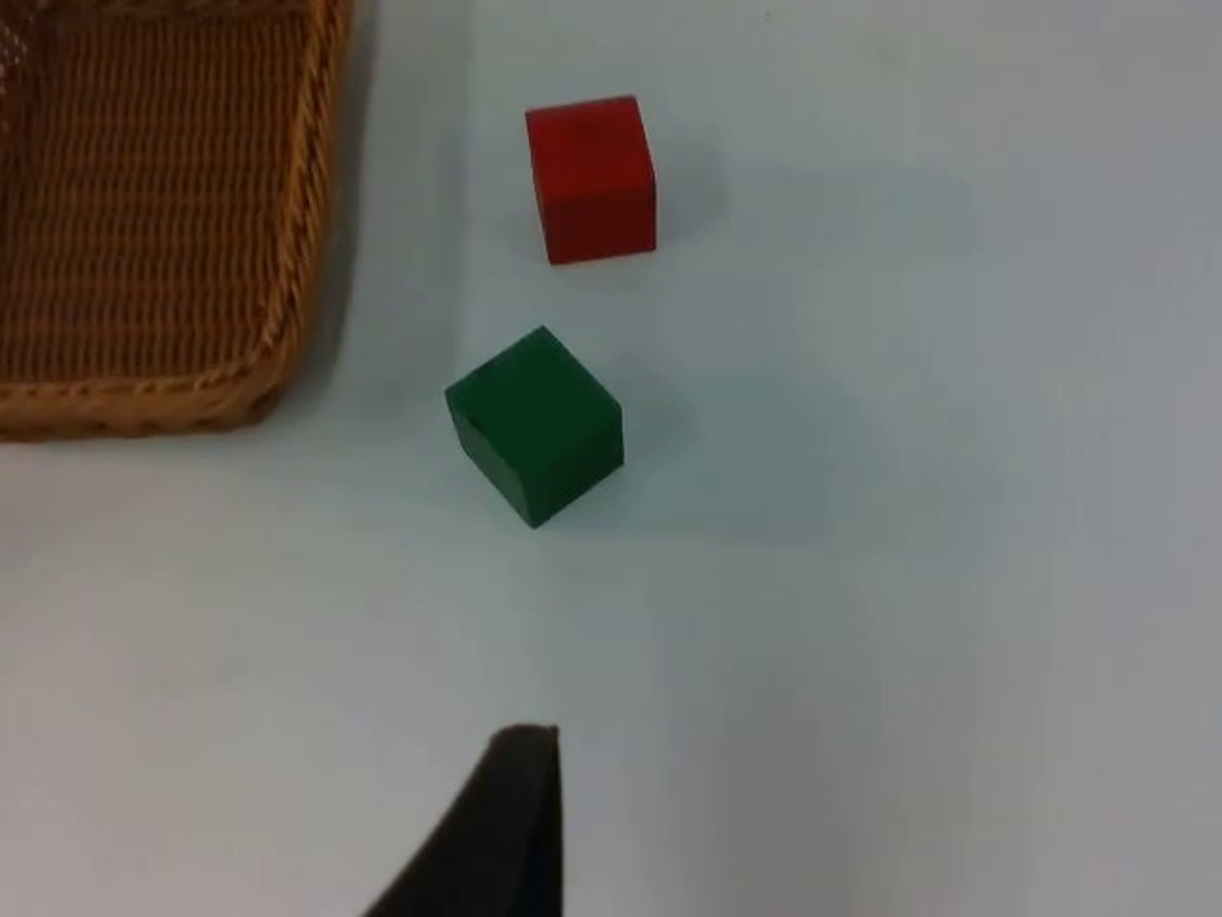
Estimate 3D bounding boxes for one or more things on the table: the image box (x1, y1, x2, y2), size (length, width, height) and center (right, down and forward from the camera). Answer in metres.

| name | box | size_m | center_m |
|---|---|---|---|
| green cube | [445, 327, 624, 527] | [0.054, 0.052, 0.047] | [-0.029, -0.007, 0.463] |
| red cube | [525, 97, 657, 266] | [0.050, 0.049, 0.049] | [-0.008, -0.119, 0.522] |

